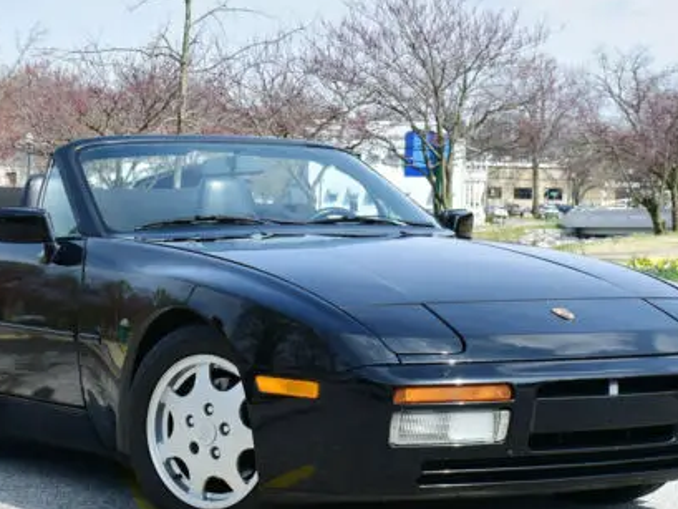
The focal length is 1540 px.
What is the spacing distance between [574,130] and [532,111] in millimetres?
21274

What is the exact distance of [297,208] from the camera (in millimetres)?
6031

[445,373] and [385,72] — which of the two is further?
[385,72]

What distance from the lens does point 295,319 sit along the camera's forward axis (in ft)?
15.2

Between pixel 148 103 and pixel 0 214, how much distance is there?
14082 millimetres

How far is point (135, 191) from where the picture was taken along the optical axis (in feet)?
19.6

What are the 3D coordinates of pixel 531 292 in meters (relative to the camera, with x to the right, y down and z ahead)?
(0.62, 0.12, 4.99)

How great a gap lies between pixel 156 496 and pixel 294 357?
2.55 feet

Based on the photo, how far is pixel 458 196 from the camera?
73.6m

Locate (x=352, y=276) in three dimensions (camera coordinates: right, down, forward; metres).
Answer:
(0.04, 0.07, 4.94)

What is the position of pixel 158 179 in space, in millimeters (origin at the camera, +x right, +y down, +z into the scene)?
(-710, -293, 6048)

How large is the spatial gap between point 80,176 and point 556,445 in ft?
7.63

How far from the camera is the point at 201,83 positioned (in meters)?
21.1

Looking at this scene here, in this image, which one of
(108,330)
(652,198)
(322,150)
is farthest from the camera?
(652,198)

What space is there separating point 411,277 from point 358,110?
29.0m

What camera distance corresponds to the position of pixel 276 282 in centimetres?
482

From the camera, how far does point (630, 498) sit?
557cm

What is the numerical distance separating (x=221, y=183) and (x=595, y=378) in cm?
197

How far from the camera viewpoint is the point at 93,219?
19.0 feet

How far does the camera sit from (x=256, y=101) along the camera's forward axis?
25.8 metres

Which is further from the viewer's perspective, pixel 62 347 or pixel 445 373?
pixel 62 347

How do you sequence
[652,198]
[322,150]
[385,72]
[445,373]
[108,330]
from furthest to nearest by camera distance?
[652,198] > [385,72] > [322,150] > [108,330] > [445,373]

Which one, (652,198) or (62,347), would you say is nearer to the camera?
(62,347)
